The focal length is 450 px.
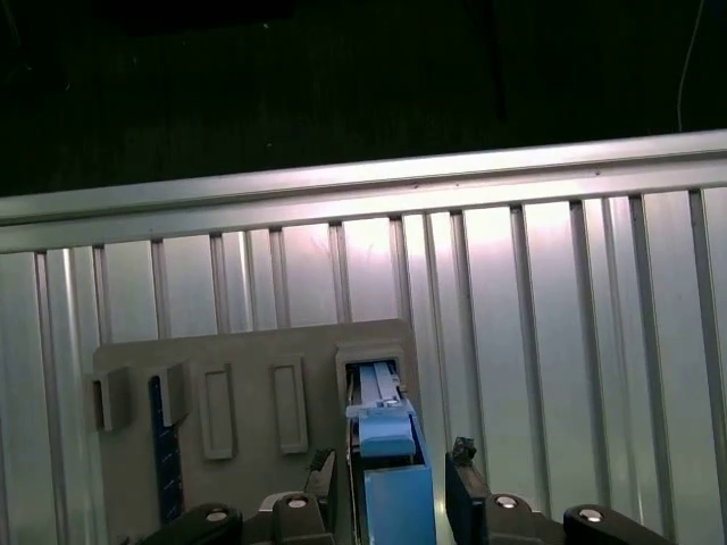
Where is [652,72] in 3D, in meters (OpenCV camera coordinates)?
(0.696, -0.495, 1.070)

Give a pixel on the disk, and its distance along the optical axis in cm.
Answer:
(386,426), 14.9 cm

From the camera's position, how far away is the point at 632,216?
0.963 feet

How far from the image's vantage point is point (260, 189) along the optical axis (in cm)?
29.2

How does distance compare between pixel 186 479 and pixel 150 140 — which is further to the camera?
pixel 150 140

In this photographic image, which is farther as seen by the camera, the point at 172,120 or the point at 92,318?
the point at 172,120

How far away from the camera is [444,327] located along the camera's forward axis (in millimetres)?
292

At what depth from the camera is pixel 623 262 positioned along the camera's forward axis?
29.3cm

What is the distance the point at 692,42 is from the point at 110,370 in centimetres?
139.3

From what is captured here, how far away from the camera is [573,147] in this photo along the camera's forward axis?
0.293 m

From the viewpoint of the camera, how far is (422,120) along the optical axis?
3.480ft

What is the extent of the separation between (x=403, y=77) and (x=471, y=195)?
88.0 centimetres

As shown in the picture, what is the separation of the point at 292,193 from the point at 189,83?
95.4 centimetres

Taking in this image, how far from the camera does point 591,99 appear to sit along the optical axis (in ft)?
3.493

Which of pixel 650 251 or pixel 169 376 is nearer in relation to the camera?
pixel 169 376

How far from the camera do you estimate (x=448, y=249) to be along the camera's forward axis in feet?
0.964

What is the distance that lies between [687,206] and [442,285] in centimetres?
17.1

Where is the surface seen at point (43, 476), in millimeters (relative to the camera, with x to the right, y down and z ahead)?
(-209, 130, 291)
